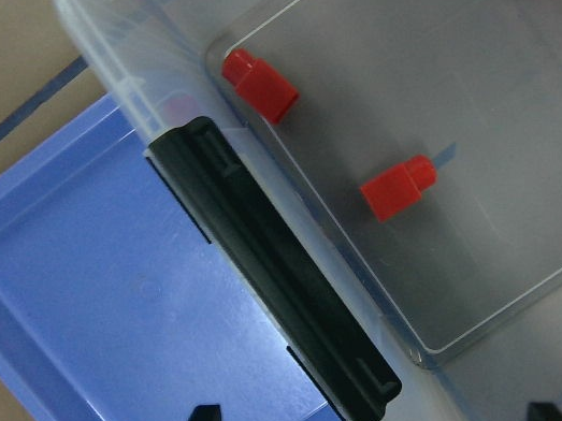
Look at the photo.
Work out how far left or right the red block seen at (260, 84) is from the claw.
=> Close to 2.8 in to the left.
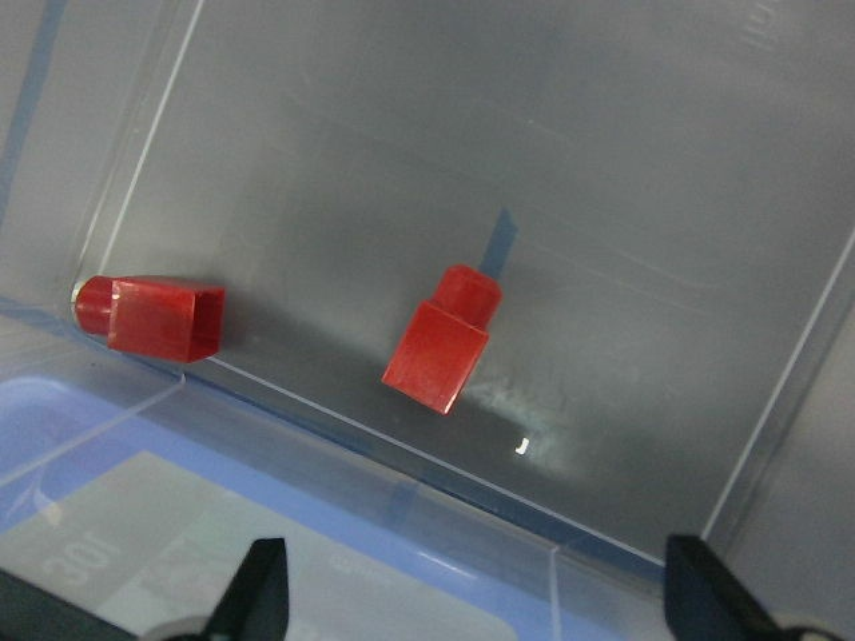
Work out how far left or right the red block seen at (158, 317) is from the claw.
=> Close to 5.0 in to the left.
